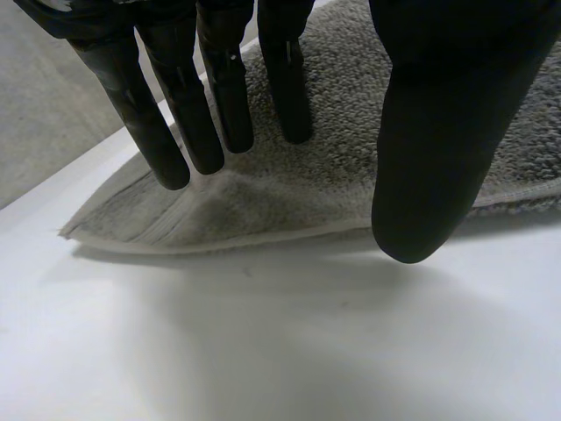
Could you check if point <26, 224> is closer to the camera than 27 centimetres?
No.
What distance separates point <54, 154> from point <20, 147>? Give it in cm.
I get 4.4 centimetres.
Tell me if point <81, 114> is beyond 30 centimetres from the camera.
Yes.
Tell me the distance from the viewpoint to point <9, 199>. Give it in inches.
It's 19.8 inches away.
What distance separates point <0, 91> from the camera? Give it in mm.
I'd estimate 484 millimetres.
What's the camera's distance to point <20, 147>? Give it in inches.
Approximately 19.9 inches.
